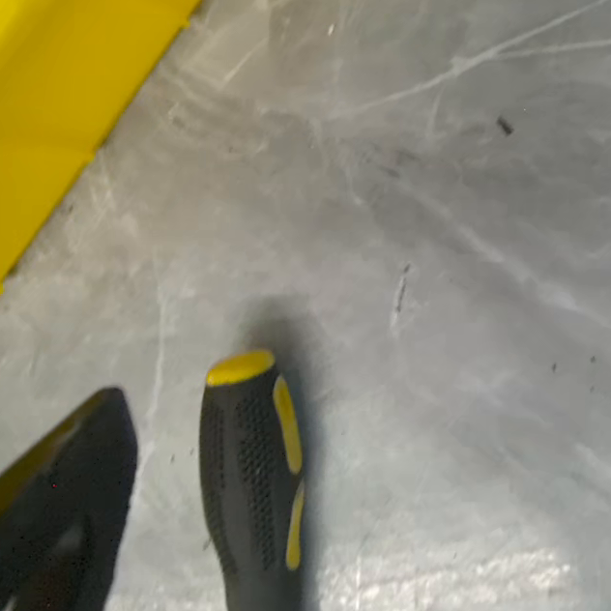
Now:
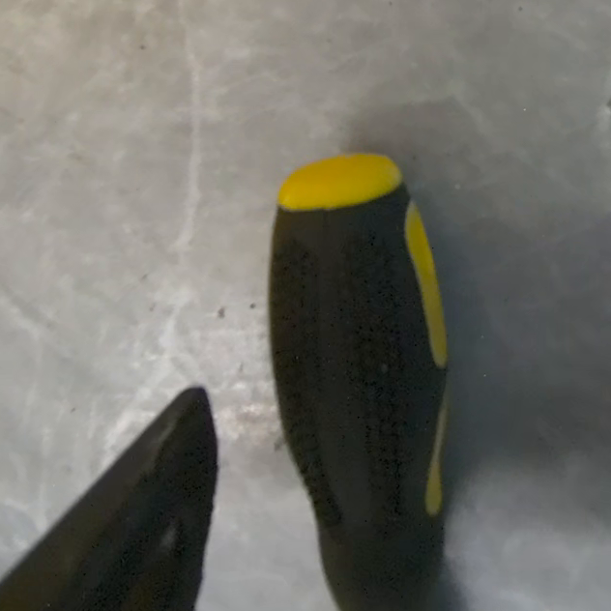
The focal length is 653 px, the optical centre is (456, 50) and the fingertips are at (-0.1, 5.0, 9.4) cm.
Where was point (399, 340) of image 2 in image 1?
[269, 455]
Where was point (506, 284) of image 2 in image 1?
[342, 424]
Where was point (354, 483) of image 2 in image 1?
[243, 545]
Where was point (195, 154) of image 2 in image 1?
[160, 356]
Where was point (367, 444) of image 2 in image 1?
[251, 518]
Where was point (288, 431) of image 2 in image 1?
[209, 528]
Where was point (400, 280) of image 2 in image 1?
[269, 421]
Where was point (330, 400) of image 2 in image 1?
[230, 499]
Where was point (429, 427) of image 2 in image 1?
[288, 510]
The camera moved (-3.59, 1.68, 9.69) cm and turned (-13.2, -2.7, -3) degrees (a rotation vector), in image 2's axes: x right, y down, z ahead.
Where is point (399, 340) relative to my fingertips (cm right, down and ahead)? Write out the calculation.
Match in image 1: (269, 455)
Lens distortion: small
With the camera's turn undone = (269, 455) rotated by (13.2, 2.7, 3) degrees = (304, 259)
Shift in x = 304 − 399 = -95 px
Pixels from centre = 304 − 456 = -152 px
Depth = (focal length × move right − pixels from centre × move ahead) ÷ shift = (653 × (-3.59) − (-152) × 9.69) ÷ (-95) = (-2344.27 − (-1472.88)) ÷ (-95) = -871.39 ÷ (-95) = 9.2 cm
Right of the camera ≈ -0.8 cm
Down from the camera ≈ 3.8 cm
Offset = (right, down, depth) − fingertips = (-0.8, 3.8, 9.2) − (-0.1, 5.0, 9.4) = (-0.7, -1.2, -0.2) cm
Between the fingers? maybe
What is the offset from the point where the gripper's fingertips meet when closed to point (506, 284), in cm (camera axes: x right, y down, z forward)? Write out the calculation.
Match in image 1: (342, 424)
Lens distortion: small
With the camera's turn undone = (342, 424) rotated by (13.2, 2.7, 3) degrees = (369, 238)
Shift in x = 369 − 506 = -137 px
Pixels from centre = 369 − 456 = -87 px
Depth = (focal length × move right − pixels from centre × move ahead) ÷ shift = (653 × (-3.59) − (-87) × 9.69) ÷ (-137) = (-2344.27 − (-843.03)) ÷ (-137) = -1501.24 ÷ (-137) = 11.0 cm
Right of the camera ≈ 0.8 cm
Down from the camera ≈ 3.7 cm
Offset = (right, down, depth) − fingertips = (0.8, 3.7, 11.0) − (-0.1, 5.0, 9.4) = (0.9, -1.3, 1.6) cm
Between the fingers? no
